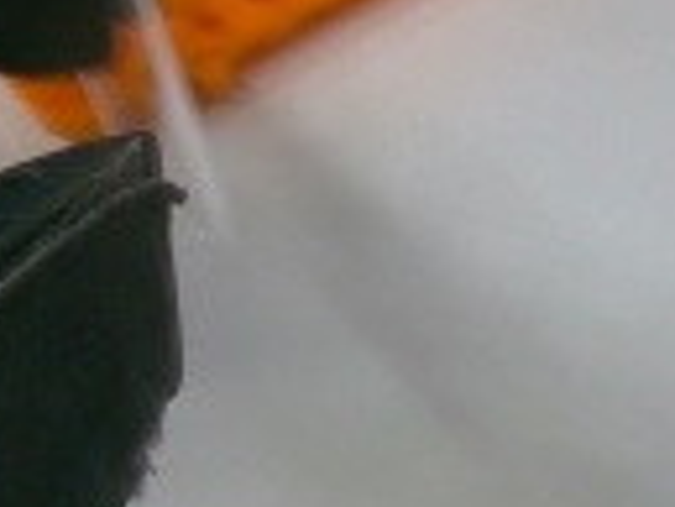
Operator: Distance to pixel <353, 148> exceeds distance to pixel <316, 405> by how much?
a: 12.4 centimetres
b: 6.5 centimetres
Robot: b: 6.5 centimetres
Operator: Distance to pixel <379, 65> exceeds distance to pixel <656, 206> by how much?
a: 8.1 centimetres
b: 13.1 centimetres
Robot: a: 8.1 centimetres
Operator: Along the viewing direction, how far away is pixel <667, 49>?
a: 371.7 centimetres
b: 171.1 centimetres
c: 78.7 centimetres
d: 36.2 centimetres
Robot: d: 36.2 centimetres
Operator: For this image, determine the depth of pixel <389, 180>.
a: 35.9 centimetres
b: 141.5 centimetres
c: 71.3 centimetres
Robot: a: 35.9 centimetres
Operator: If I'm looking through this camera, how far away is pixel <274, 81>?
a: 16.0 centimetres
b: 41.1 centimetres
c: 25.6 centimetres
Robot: b: 41.1 centimetres
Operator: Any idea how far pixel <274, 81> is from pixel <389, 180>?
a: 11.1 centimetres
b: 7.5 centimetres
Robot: b: 7.5 centimetres
